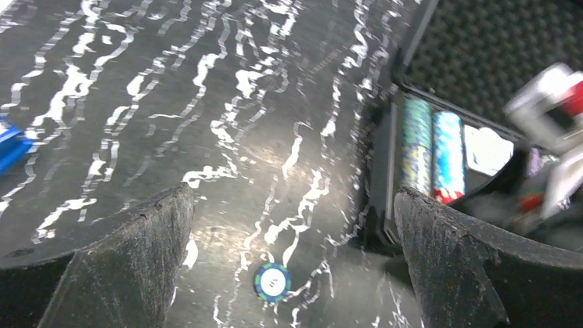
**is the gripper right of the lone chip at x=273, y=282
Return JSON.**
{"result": true}

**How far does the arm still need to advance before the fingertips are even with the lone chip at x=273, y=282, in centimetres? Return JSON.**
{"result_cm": 4.2}

